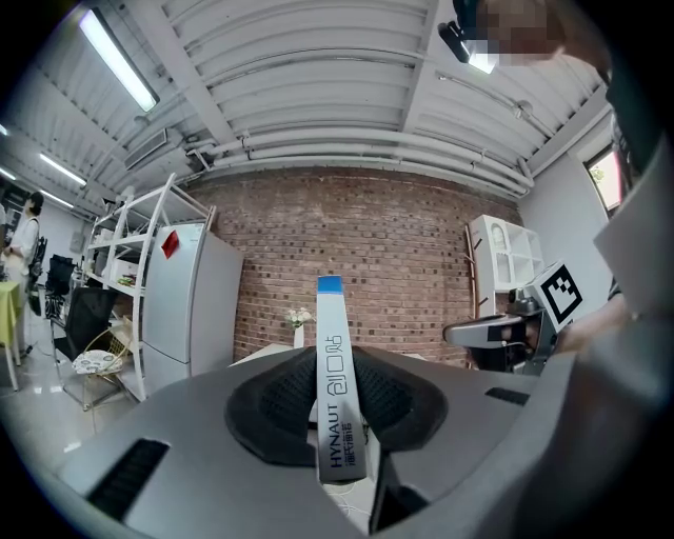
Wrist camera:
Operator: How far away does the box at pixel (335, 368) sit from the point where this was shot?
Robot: 10 centimeters
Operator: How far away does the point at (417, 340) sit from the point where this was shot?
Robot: 121 centimeters
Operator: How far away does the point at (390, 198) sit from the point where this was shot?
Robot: 150 centimeters
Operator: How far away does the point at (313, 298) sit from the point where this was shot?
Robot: 131 centimeters
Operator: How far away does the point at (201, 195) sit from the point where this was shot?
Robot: 163 centimeters
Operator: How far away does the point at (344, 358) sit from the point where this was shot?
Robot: 10 centimeters
